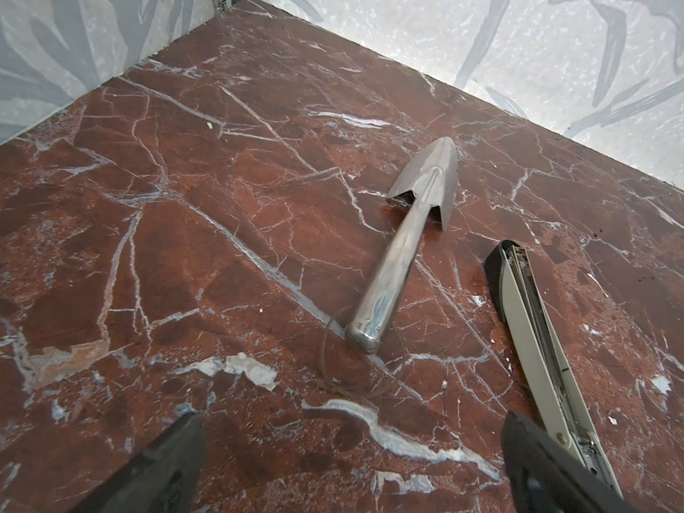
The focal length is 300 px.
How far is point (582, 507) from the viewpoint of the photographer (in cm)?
5.9

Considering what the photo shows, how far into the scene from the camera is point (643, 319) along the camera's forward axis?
0.288 meters

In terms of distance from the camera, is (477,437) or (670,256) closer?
(477,437)

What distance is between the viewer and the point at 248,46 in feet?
1.237

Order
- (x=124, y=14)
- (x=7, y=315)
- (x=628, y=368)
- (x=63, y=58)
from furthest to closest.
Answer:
1. (x=124, y=14)
2. (x=63, y=58)
3. (x=628, y=368)
4. (x=7, y=315)

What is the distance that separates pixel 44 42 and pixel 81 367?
29.8 centimetres

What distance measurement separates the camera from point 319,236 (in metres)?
0.246

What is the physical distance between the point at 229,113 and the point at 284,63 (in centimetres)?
12.6

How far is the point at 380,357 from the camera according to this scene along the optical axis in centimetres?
20.4

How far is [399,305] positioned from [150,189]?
8.05 inches

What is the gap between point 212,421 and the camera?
163mm

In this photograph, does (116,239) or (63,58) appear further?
(63,58)

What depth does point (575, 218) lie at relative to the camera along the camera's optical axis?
0.356 m

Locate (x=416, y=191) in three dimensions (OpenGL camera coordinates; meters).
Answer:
(0.067, 0.054, -0.266)

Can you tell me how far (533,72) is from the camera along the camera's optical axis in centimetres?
46.0

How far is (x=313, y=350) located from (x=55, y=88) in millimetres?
353

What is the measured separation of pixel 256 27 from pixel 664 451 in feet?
1.914

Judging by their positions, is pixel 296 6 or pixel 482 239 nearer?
pixel 482 239

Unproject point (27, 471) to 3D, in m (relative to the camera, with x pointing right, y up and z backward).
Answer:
(-0.138, -0.088, -0.137)

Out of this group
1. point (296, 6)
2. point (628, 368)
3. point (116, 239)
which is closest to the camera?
point (116, 239)

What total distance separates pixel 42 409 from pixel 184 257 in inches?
3.82

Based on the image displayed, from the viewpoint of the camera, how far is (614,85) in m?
0.443

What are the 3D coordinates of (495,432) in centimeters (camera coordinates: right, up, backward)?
(10.1, -10.8, -19.5)
